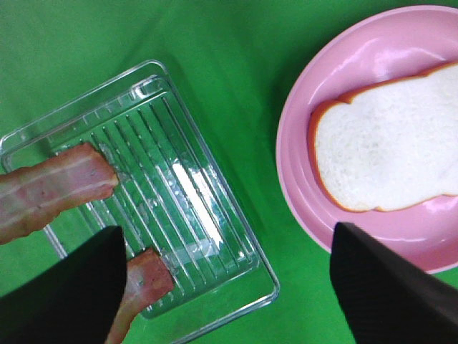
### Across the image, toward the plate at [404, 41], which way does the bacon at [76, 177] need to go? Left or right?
right

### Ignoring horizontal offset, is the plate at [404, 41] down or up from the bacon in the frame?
up

